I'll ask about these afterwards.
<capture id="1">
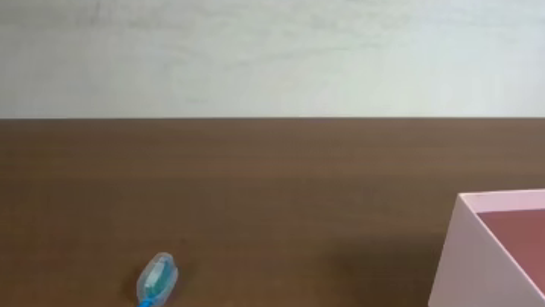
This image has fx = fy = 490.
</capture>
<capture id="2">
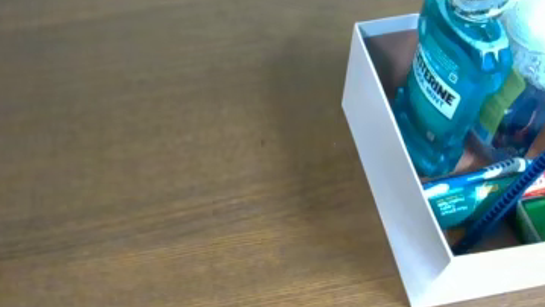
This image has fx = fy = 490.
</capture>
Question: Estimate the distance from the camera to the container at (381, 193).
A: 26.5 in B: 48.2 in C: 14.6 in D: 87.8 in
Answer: C

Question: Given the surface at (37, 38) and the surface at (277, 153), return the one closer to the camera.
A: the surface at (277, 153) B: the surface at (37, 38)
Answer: A

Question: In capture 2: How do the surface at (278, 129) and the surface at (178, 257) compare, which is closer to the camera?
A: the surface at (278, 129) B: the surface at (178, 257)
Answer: B

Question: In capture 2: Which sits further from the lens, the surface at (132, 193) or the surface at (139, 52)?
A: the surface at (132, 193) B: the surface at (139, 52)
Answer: B

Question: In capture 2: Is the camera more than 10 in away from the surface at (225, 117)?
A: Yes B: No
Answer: A

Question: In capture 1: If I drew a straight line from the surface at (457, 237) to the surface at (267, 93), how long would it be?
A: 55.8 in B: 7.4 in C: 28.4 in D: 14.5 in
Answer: D

